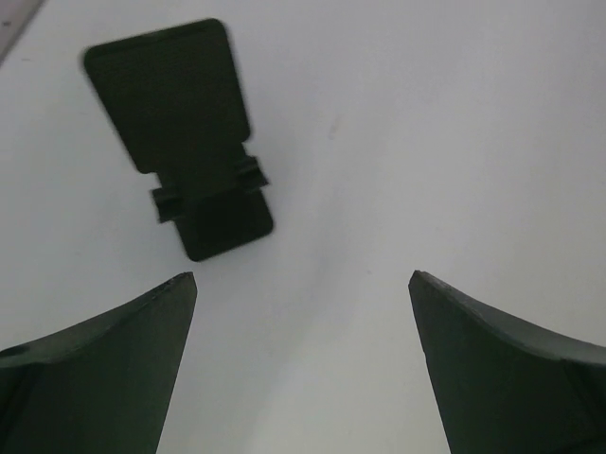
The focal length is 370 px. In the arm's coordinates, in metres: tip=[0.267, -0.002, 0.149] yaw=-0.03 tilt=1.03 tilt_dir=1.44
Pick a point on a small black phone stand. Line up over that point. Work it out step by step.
Small black phone stand: pixel (167, 85)
Where the gripper would land: (274, 277)
Offset right in the picture ≈ -0.063 m
Offset up in the picture ≈ 0.092 m
Picture right, in the arm's axes = (cos(yaw), sin(yaw)) = (cos(-0.03), sin(-0.03)) = (1.000, -0.030)
Picture up, in the arm's axes = (-sin(yaw), cos(yaw)) = (0.030, 1.000)
Move = offset right · picture right + offset up · picture up = -0.063 · (1.000, -0.030) + 0.092 · (0.030, 1.000) = (-0.060, 0.094) m
New position = tip + move = (0.267, -0.002) + (-0.060, 0.094) = (0.207, 0.092) m
Distance to move = √((-0.060)² + 0.094²) = 0.112 m
Already lined up (within 0.02 m)? 0.112 ≥ 0.02, so no
